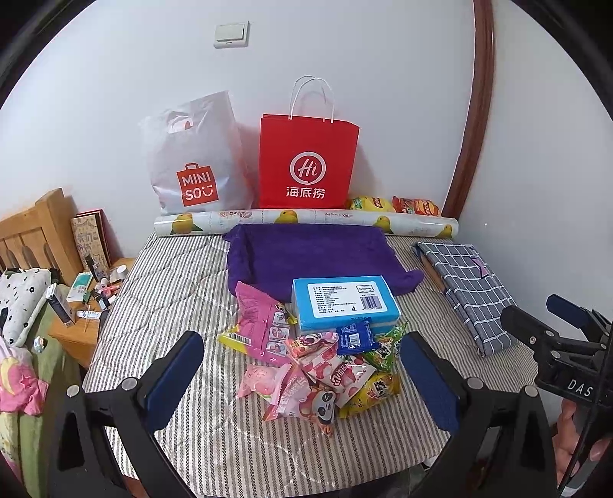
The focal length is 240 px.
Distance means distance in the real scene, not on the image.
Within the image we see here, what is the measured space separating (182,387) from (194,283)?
372mm

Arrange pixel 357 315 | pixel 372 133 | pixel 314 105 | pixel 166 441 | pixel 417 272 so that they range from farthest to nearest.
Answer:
pixel 372 133, pixel 314 105, pixel 417 272, pixel 357 315, pixel 166 441

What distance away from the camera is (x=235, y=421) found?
238 millimetres

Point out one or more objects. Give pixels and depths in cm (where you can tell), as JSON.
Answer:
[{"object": "white plastic bag", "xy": [195, 161], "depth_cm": 43.4}, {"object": "red paper bag", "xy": [307, 165], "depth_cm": 51.3}, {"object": "blue box", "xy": [345, 303], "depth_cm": 33.7}, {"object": "cluttered bedside stand", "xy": [84, 303]}, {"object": "lemon-print roll", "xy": [307, 218], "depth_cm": 54.3}, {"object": "small dark blue packet", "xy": [354, 337], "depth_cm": 28.8}]

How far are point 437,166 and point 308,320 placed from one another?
2.381ft

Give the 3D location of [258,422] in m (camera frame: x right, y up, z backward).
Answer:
(-0.055, -0.194, -0.242)

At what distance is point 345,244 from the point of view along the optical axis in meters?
0.550

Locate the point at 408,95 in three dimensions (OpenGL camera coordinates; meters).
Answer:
(0.313, 0.509, -0.509)

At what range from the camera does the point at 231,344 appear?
304mm

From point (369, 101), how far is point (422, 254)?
1.468 feet

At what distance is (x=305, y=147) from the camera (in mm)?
484

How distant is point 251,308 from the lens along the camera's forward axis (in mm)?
317

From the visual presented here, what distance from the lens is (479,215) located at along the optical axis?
0.645 meters

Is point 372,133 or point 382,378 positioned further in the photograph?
point 372,133

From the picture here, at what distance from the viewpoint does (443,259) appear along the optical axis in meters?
0.497

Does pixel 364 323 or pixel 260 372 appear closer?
pixel 260 372

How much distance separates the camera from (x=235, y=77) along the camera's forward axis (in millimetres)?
434

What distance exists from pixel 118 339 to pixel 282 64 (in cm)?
69.9
